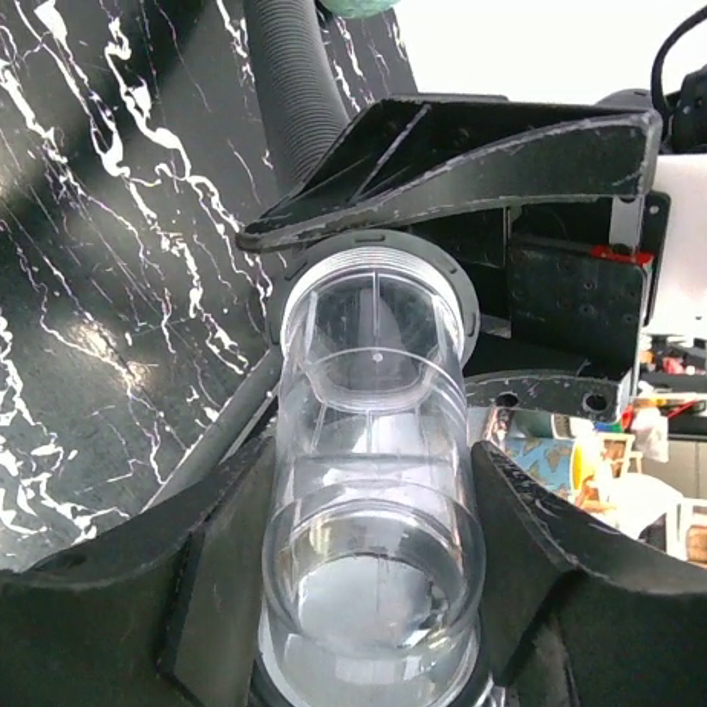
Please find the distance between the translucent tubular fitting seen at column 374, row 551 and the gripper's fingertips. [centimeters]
4.3
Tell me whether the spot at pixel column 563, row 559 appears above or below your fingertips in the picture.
below
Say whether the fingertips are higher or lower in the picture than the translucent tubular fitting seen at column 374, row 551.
higher
